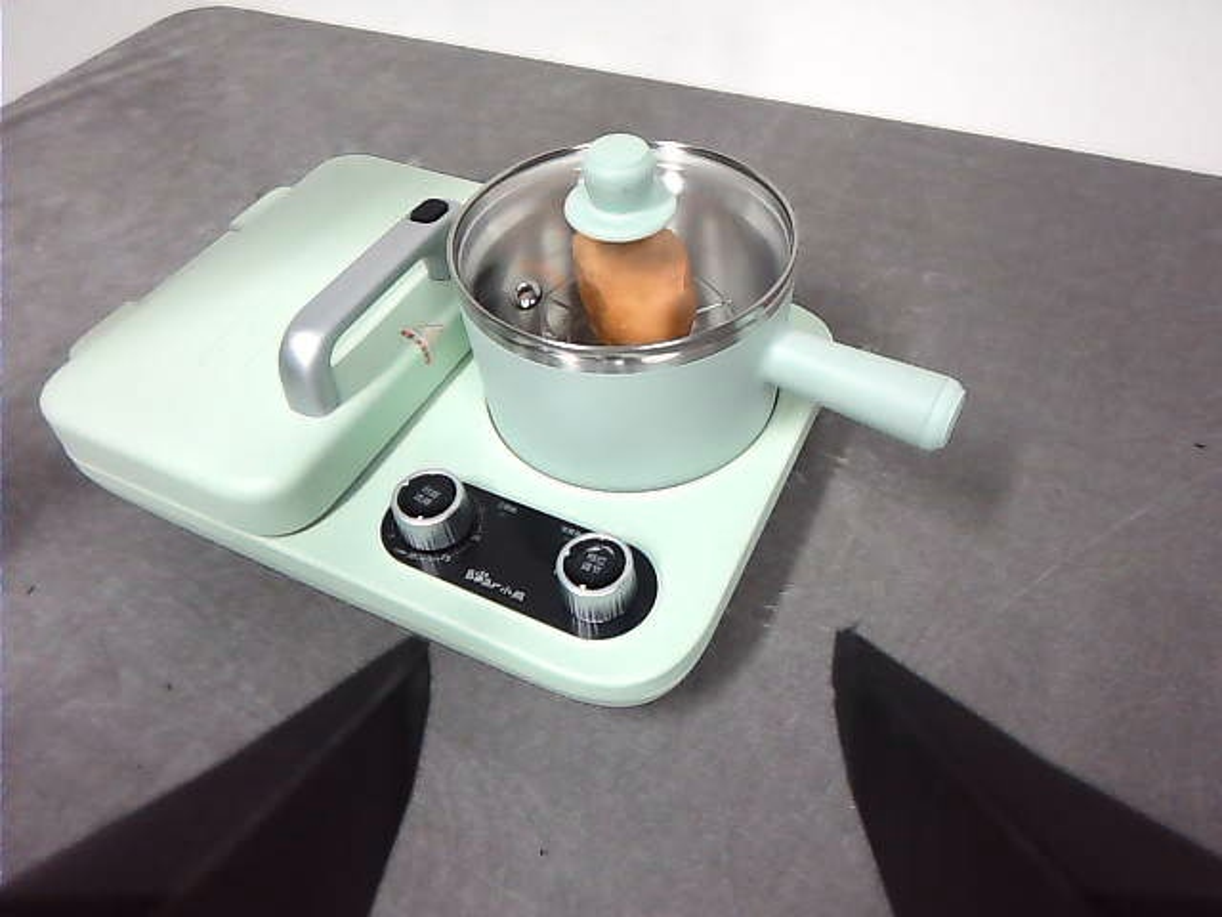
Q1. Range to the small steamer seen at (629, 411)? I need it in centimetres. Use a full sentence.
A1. The depth of the small steamer seen at (629, 411) is 36.4 centimetres.

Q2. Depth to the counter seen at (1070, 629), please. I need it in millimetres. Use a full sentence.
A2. The counter seen at (1070, 629) lies at roughly 408 millimetres from the camera.

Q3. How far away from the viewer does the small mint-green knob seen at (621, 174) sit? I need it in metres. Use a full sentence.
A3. In this image, the depth of the small mint-green knob seen at (621, 174) is roughly 0.354 metres.

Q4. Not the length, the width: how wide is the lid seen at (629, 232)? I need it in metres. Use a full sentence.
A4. The lid seen at (629, 232) measures 0.102 metres across.

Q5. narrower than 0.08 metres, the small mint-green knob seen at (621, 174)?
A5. Yes

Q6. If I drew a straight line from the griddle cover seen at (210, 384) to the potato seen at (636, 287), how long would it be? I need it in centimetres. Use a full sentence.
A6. The distance from the griddle cover seen at (210, 384) to the potato seen at (636, 287) is 21.4 centimetres.

